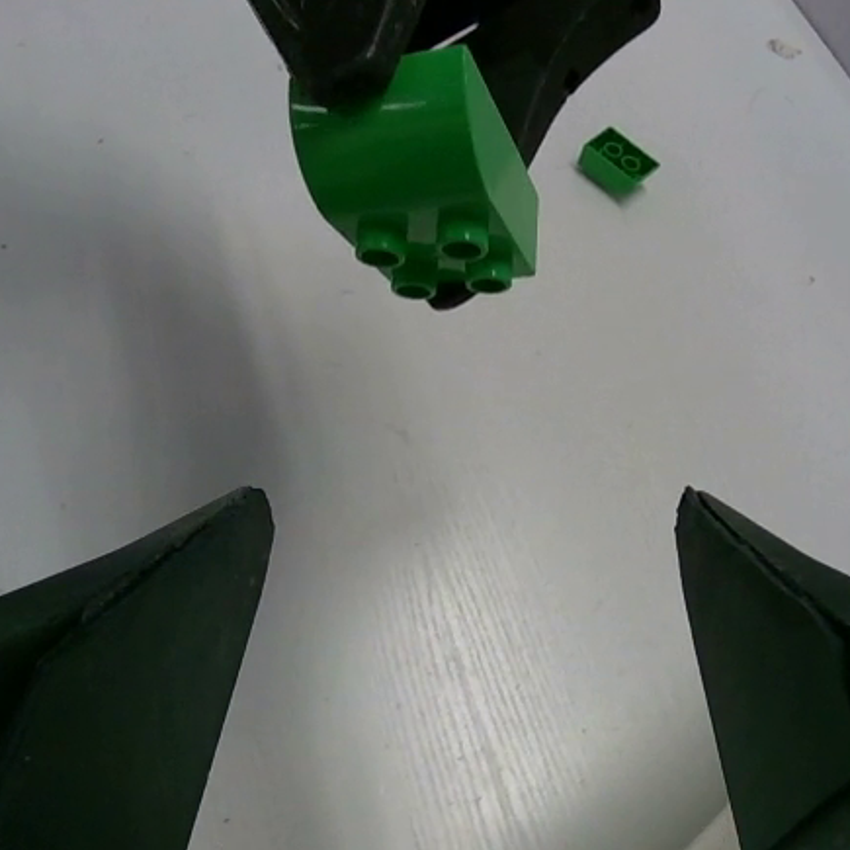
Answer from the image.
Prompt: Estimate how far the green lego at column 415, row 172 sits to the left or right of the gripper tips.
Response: left 0.9 cm

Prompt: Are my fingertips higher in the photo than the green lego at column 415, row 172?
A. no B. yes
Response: A

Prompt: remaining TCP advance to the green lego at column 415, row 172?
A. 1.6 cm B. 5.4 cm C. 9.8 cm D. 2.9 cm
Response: D

